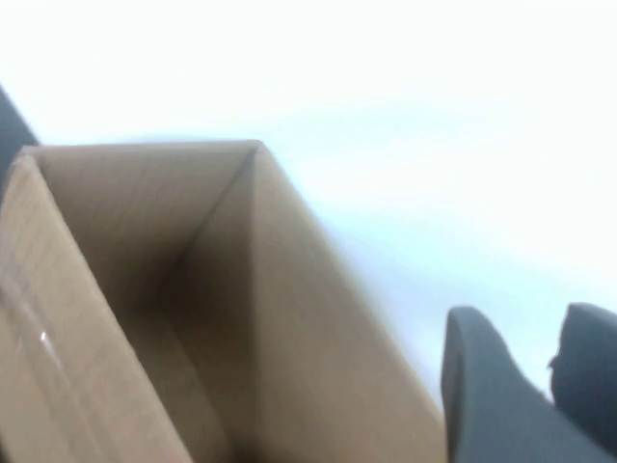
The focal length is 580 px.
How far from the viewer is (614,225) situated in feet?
0.992
